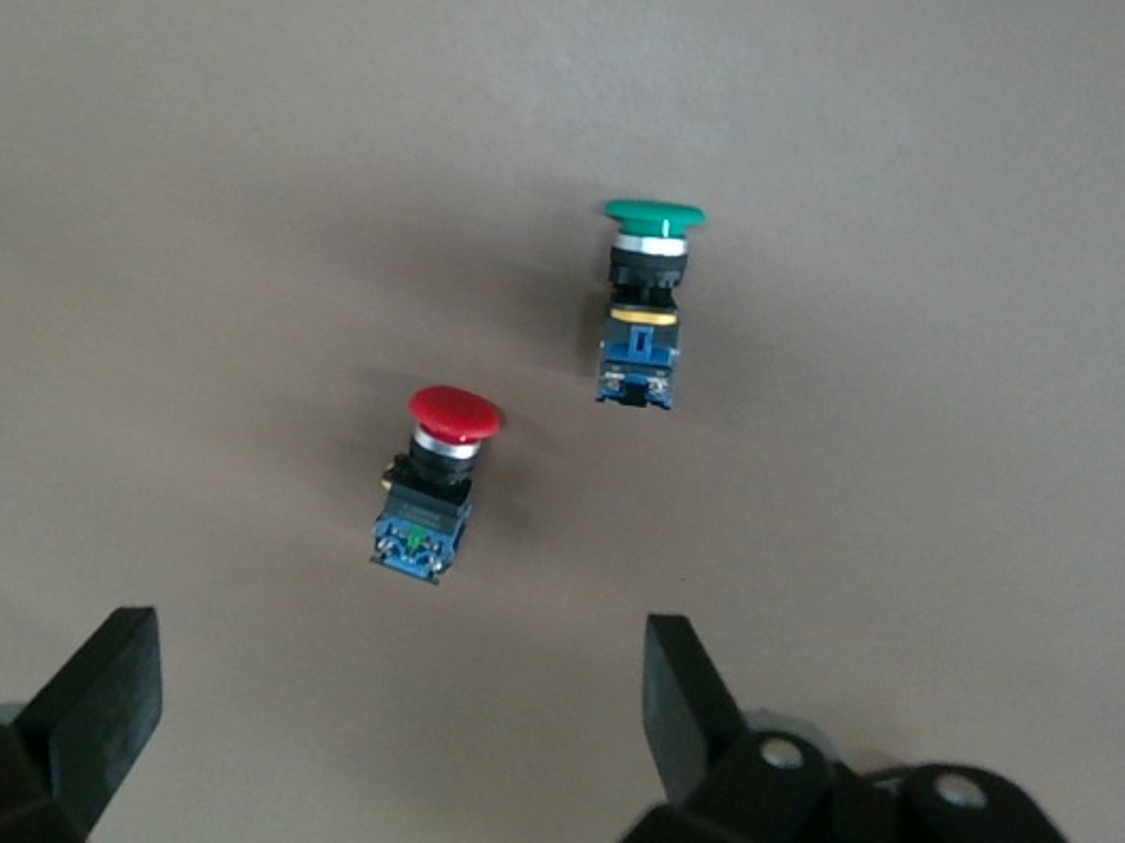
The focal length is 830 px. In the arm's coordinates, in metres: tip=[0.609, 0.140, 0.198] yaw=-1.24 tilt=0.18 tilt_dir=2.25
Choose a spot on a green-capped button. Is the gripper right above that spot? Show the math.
Green-capped button: pixel (645, 218)
Going straight down, the gripper lands at: (511, 389)
Gap right in the picture ≈ 0.054 m
Gap up in the picture ≈ 0.074 m
Picture right, in the arm's axes = (cos(yaw), sin(yaw)) = (cos(-1.24), sin(-1.24)) = (0.325, -0.946)
Picture up, in the arm's axes = (-sin(yaw), cos(yaw)) = (0.946, 0.325)
Move = gap right × picture right + gap up × picture up = 0.054 × (0.325, -0.946) + 0.074 × (0.946, 0.325) = (0.088, -0.027) m
New position = tip + move = (0.609, 0.140) + (0.088, -0.027) = (0.697, 0.113) m
Distance to move = √(0.088² + (-0.027)²) = 0.092 m
Lined up (within 0.02 m)? 0.092 ≥ 0.02, so no
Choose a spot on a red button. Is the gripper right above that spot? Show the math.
Red button: pixel (451, 415)
Going straight down, the gripper lands at: (511, 389)
Gap right in the picture ≈ -0.022 m
Gap up in the picture ≈ -0.005 m
Picture right, in the arm's axes = (cos(yaw), sin(yaw)) = (cos(-1.24), sin(-1.24)) = (0.325, -0.946)
Picture up, in the arm's axes = (-sin(yaw), cos(yaw)) = (0.946, 0.325)
Move = gap right × picture right + gap up × picture up = -0.022 × (0.325, -0.946) + (-0.005) × (0.946, 0.325) = (-0.012, 0.019) m
New position = tip + move = (0.609, 0.140) + (-0.012, 0.019) = (0.597, 0.159) m
Distance to move = √((-0.012)² + 0.019²) = 0.022 m
Lined up (within 0.02 m)? 0.022 ≥ 0.02, so no
